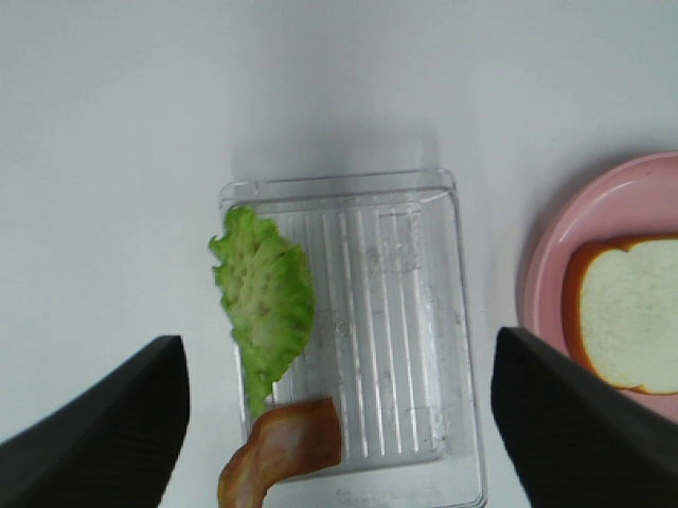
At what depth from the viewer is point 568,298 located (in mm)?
345

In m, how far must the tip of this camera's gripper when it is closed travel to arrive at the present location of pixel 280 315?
0.203

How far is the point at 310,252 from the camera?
33.6cm

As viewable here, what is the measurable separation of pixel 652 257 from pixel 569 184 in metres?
0.068

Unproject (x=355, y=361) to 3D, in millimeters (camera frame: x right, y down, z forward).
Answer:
(12, 85, 339)

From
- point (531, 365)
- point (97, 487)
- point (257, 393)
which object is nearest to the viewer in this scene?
point (97, 487)

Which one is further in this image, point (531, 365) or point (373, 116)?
point (373, 116)

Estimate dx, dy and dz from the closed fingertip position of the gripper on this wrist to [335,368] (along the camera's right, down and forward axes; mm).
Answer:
(-1, 57, 217)

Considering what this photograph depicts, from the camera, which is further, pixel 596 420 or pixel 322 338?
pixel 322 338

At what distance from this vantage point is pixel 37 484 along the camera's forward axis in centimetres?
6.5

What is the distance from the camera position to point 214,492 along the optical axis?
1.078ft

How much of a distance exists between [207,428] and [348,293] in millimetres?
121

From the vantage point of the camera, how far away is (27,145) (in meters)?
0.314

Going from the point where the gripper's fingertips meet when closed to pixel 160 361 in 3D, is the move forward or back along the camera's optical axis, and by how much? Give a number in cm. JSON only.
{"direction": "back", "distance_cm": 1.8}

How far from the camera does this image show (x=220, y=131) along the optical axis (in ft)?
1.080

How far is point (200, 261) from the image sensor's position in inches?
12.88

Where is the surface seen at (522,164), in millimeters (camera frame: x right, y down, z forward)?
(125, -45, 355)

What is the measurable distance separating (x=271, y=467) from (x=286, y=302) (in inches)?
3.89

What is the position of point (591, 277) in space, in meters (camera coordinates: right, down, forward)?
(0.162, 0.030, 0.335)

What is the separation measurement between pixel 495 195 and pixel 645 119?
0.121m

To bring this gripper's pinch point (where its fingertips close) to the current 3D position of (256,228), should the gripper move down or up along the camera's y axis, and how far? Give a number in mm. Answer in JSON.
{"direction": "up", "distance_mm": 33}

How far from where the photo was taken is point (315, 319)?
336 mm

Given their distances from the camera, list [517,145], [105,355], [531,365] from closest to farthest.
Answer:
[531,365] < [105,355] < [517,145]

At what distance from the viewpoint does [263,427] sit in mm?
317

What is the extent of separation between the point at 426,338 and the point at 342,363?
0.189 feet

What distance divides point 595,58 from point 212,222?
0.282 meters

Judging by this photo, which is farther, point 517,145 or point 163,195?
point 517,145
